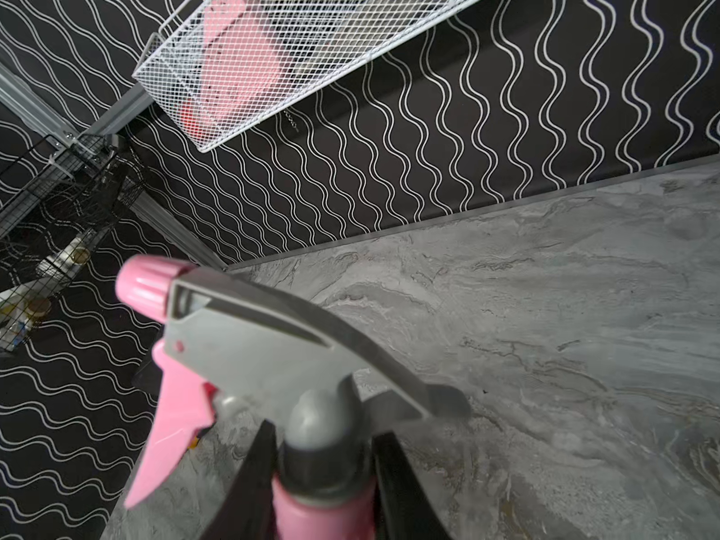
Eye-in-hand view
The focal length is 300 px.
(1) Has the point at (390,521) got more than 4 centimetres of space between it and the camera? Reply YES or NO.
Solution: YES.
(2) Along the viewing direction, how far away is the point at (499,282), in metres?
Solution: Seen from the camera, the point at (499,282) lies at a depth of 0.439 metres.
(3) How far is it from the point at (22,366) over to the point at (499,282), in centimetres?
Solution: The 3D distance between the point at (22,366) and the point at (499,282) comes to 78.9 centimetres.
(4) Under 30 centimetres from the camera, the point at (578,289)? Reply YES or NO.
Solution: NO.
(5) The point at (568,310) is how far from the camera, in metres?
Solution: Measured from the camera, the point at (568,310) is 0.382 metres away.
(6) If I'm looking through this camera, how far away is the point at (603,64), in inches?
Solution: Relative to the camera, the point at (603,64) sits at a depth of 15.4 inches.
